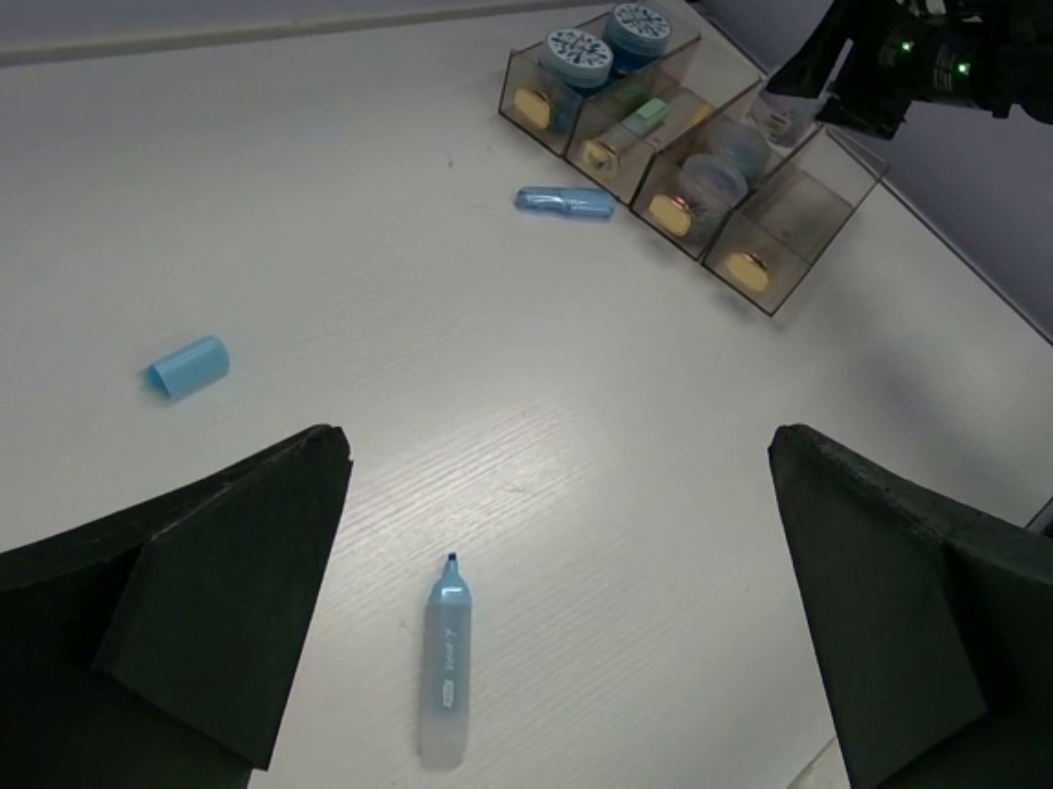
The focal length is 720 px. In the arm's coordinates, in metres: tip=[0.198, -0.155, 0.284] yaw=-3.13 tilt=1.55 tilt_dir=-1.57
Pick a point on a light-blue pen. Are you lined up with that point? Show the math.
Light-blue pen: at (447, 610)
Going straight down, the gripper lands at: (419, 712)
Offset right in the image: about 0.008 m
Offset up in the image: about 0.049 m
Image right, in the arm's axes = (cos(yaw), sin(yaw)) = (cos(-3.13), sin(-3.13)) = (-1.000, -0.012)
Image up, in the arm's axes = (-sin(yaw), cos(yaw)) = (0.012, -1.000)
Move = offset right * image right + offset up * image up = 0.008 * (-1.000, -0.012) + 0.049 * (0.012, -1.000) = (-0.007, -0.049) m
New position = tip + move = (0.198, -0.155) + (-0.007, -0.049) = (0.191, -0.204) m
Distance to move = sqrt((-0.007)^2 + (-0.049)^2) = 0.049 m
Lined up (within 0.02 m)? 0.049 >= 0.02, so no
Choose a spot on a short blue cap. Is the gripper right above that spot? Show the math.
Short blue cap: at (200, 363)
Going straight down, the gripper lands at: (419, 712)
Offset right in the image: about -0.152 m
Offset up in the image: about 0.174 m
Image right, in the arm's axes = (cos(yaw), sin(yaw)) = (cos(-3.13), sin(-3.13)) = (-1.000, -0.012)
Image up, in the arm's axes = (-sin(yaw), cos(yaw)) = (0.012, -1.000)
Move = offset right * image right + offset up * image up = -0.152 * (-1.000, -0.012) + 0.174 * (0.012, -1.000) = (0.154, -0.172) m
New position = tip + move = (0.198, -0.155) + (0.154, -0.172) = (0.352, -0.327) m
Distance to move = sqrt(0.154^2 + (-0.172)^2) = 0.231 m
Lined up (within 0.02 m)? 0.231 >= 0.02, so no
